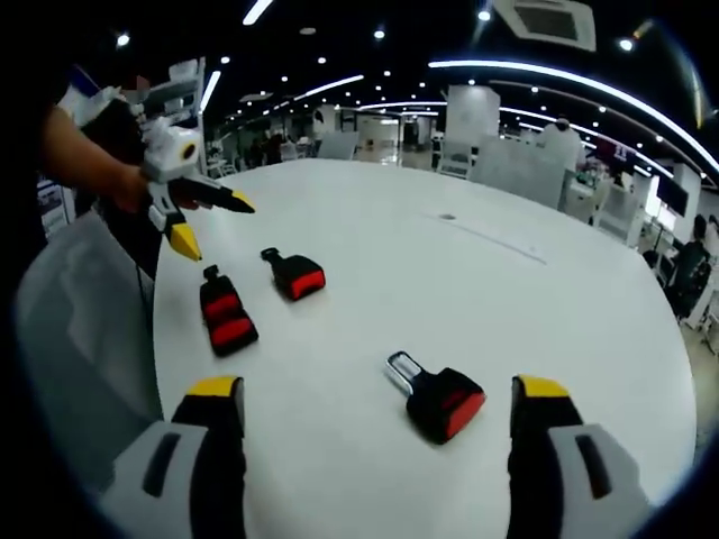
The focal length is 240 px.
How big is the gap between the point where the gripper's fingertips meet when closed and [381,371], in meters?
0.08

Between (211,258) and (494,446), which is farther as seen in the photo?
(211,258)

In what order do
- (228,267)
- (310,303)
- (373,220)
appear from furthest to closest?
(373,220) > (228,267) > (310,303)

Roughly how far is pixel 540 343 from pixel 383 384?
0.618ft

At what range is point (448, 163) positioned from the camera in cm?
275.2

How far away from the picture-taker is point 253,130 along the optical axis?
16.584 ft

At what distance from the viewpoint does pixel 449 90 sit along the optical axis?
3827 mm

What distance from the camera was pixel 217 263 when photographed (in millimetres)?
353

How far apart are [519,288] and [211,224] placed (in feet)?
2.29

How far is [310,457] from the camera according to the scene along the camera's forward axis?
0.13 meters

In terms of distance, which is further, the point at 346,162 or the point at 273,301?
the point at 346,162

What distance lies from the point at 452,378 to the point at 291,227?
0.43 meters

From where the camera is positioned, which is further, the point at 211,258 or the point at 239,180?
the point at 239,180

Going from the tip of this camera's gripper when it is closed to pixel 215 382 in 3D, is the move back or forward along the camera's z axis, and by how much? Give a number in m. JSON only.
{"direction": "back", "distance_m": 0.036}

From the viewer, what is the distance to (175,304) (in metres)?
0.26

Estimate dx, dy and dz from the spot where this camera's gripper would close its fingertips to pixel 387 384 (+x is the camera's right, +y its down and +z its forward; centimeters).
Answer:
(1.3, 3.2, 6.1)

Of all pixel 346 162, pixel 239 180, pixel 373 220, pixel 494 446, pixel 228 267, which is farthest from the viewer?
pixel 346 162

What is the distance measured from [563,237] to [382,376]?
64.0cm

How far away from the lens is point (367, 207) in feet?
1.91

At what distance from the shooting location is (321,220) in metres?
0.50

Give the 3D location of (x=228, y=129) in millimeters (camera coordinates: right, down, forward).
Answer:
(-3729, -3894, 4673)

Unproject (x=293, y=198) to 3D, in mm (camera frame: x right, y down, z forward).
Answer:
(-225, -234, 675)

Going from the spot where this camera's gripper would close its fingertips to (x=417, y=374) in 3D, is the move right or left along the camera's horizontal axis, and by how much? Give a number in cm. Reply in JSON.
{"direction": "right", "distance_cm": 3.5}

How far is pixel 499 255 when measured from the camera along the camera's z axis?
1.256 feet

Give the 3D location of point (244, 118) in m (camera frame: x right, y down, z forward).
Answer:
(-3.311, -4.202, 4.714)

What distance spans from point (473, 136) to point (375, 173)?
4.41 metres

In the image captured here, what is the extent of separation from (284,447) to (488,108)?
221.27 inches
